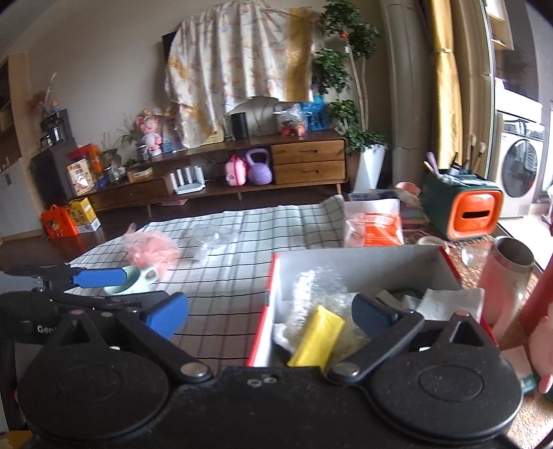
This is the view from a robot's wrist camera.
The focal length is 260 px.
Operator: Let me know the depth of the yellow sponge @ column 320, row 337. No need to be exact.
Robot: around 29 cm
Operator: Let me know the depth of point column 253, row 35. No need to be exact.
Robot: around 140 cm
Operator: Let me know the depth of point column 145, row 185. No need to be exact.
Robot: around 181 cm
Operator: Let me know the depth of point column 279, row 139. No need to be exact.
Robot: around 168 cm
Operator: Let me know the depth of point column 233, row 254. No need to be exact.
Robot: around 57 cm
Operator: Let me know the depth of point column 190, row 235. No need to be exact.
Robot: around 68 cm
